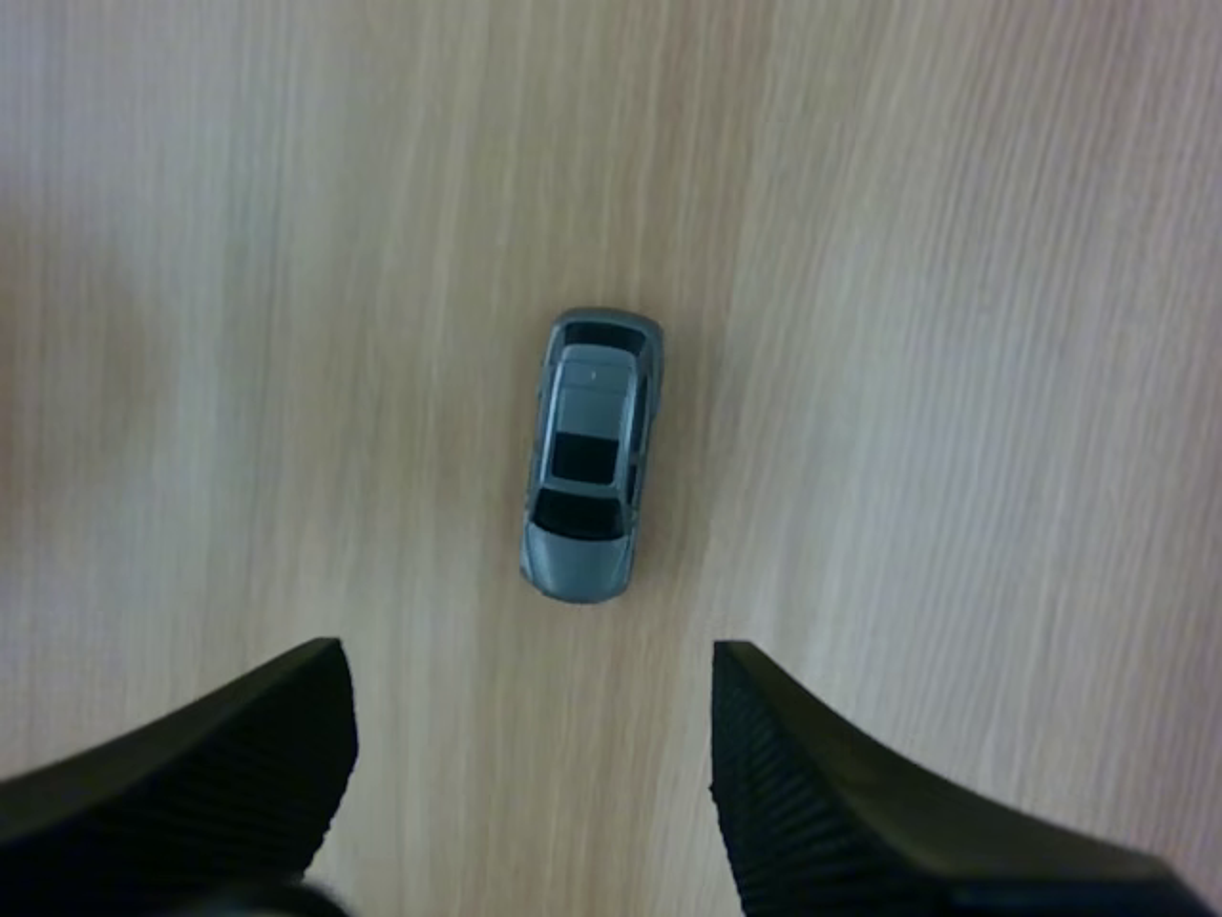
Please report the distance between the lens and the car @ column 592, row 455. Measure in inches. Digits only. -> 6.4
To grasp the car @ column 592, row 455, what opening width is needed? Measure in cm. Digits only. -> 2.5
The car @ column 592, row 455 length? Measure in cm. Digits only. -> 6.7
